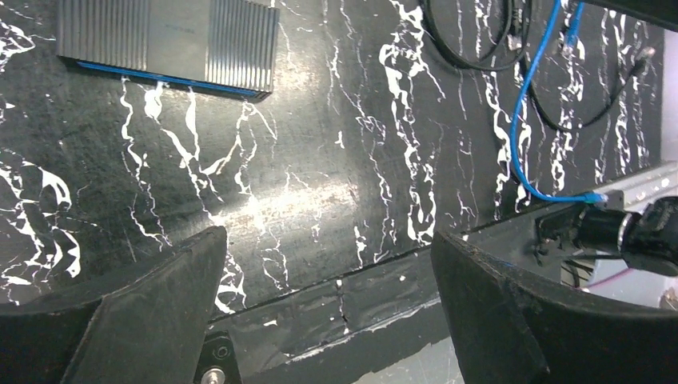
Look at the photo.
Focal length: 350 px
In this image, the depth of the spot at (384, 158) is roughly 35 centimetres.
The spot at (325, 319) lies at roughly 35 centimetres from the camera.
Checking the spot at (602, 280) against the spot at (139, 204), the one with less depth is the spot at (139, 204).
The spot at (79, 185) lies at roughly 25 centimetres from the camera.
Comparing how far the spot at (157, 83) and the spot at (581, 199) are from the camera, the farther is the spot at (581, 199).
